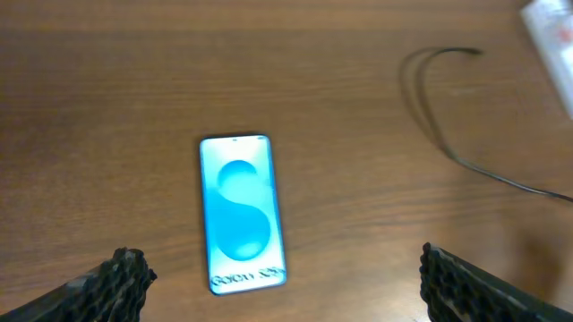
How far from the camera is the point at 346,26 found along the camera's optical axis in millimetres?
402

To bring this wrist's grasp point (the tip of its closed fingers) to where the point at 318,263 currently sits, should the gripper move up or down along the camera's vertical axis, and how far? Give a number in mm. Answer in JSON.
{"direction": "down", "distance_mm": 75}

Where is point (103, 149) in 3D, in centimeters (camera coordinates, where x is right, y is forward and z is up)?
(-19.0, 29.9, 1.2)

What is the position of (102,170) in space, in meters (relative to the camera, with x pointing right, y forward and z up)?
(-0.188, 0.294, -0.009)

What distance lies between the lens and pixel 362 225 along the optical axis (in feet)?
1.080

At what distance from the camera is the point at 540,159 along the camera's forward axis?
40.4 cm

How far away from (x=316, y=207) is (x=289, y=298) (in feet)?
0.319

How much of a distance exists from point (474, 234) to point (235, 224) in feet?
0.948

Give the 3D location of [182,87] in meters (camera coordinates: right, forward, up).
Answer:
(-0.121, 0.333, 0.086)

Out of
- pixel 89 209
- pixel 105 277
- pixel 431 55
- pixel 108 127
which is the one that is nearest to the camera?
pixel 105 277

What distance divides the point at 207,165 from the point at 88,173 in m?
0.118

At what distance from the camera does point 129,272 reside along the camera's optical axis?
0.085m

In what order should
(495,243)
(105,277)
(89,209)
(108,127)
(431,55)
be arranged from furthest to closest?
(431,55)
(495,243)
(108,127)
(89,209)
(105,277)

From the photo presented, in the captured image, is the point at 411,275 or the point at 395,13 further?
the point at 395,13

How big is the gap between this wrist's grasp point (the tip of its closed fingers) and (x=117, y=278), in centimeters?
4.8

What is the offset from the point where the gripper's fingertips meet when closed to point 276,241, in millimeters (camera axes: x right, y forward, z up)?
(-10, 204, -48)

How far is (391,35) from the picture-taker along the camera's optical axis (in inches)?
16.24

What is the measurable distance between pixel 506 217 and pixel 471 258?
78 millimetres

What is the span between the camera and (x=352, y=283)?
1.017 feet

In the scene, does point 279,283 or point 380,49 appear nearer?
point 279,283

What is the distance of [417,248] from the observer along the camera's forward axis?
1.098 ft

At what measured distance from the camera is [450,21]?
0.443 metres

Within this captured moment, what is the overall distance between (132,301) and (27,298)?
260 mm

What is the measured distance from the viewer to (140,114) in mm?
316

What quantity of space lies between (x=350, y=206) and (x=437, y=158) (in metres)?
0.138

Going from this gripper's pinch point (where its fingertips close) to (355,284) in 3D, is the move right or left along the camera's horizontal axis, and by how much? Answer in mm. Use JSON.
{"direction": "right", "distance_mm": 75}
